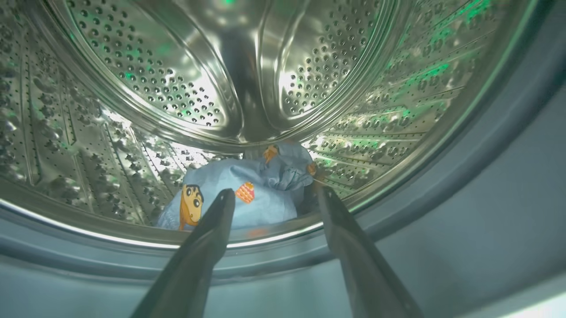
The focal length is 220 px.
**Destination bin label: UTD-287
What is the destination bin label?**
The destination bin label is UTD-287.

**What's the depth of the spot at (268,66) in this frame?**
35.4 cm

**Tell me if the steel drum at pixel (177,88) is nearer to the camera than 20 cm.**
no

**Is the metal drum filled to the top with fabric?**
No, the drum is mostly empty.

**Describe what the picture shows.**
Two dark gripper fingers point into a perforated metal drum, where a bundled light blue fabric item with orange and yellow designs lies at the bottom.

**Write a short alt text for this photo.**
A gripper reaches toward a light blue patterned cloth item inside a shiny metal washing machine drum.

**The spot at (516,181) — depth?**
8.3 cm

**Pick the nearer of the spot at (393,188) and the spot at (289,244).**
the spot at (393,188)

